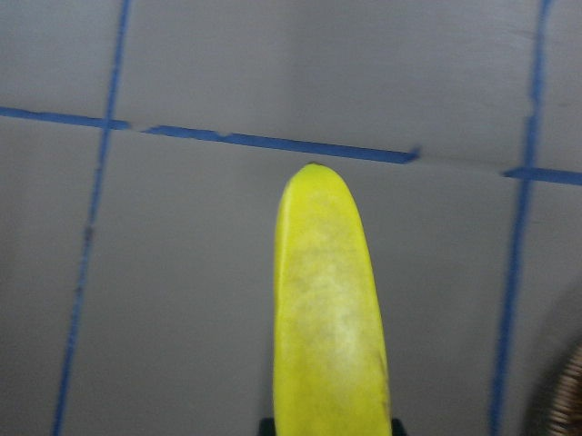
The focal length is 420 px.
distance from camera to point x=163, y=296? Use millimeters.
409 millimeters

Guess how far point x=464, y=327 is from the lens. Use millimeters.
338 millimeters

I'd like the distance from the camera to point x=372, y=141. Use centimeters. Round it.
37 centimeters

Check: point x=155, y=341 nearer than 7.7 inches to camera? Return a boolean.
false

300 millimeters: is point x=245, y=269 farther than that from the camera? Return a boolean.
true

